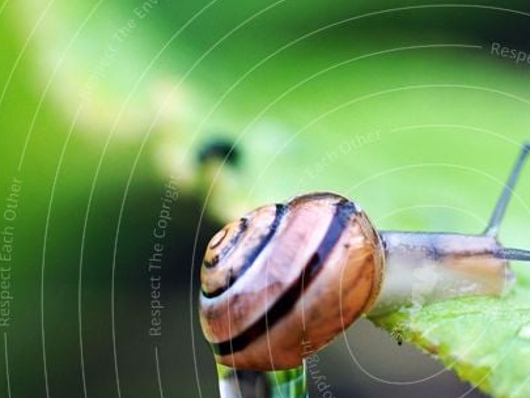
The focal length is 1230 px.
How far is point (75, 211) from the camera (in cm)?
9.6
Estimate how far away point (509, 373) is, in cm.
9.5
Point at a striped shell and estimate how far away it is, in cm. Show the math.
Location: (288, 280)
Edges: (210, 342), (368, 219)
Apparent size = √((368 - 210)² + (342 - 219)²) = 200 px
Physical size ≈ 1.5 cm
Distance = focal length · physical size / apparent size = 1230 · 1.5 / 200 = 9.2 cm
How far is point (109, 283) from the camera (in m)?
0.096
